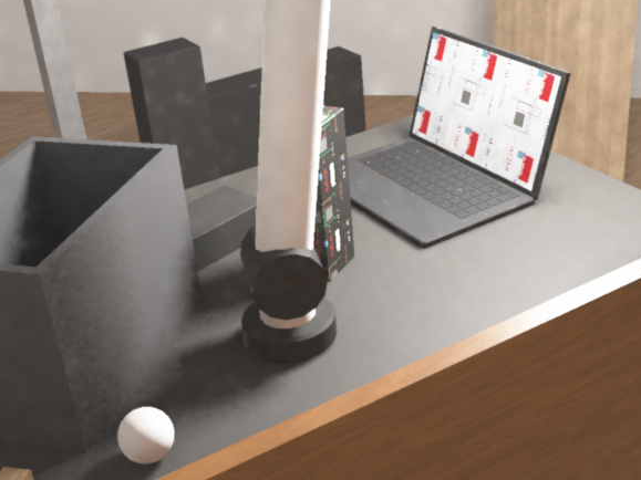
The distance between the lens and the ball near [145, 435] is 0.98 meters.
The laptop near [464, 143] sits 1.54 meters from the camera.
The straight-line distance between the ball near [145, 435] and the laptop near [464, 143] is 0.77 meters.
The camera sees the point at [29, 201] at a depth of 1.22 meters.
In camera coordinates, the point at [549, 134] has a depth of 1.39 meters.
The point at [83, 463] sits 1.02 meters from the camera.
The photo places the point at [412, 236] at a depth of 1.36 meters.
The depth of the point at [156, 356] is 1.17 meters.
